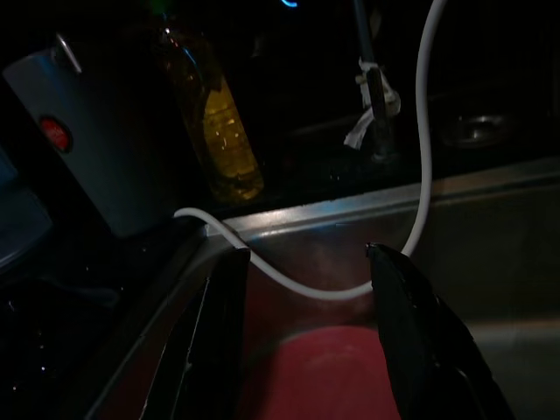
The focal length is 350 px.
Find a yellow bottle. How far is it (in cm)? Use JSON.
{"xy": [189, 63], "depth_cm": 41.0}
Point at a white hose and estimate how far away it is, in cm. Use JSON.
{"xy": [325, 295], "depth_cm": 40.9}
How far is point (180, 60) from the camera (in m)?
0.409
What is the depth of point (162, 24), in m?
0.400
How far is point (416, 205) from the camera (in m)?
0.383
